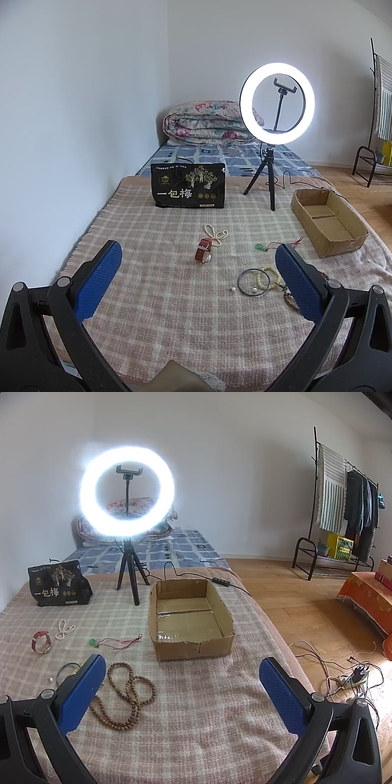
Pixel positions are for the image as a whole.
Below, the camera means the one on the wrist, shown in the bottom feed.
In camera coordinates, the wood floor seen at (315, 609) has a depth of 46.7 inches.
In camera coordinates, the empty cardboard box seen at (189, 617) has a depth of 19.5 inches.
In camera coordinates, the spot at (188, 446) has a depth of 55.3 inches.
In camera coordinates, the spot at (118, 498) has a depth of 59.5 inches.
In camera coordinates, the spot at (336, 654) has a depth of 30.5 inches.
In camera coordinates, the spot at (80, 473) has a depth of 43.0 inches.
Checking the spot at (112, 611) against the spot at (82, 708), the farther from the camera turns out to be the spot at (112, 611).
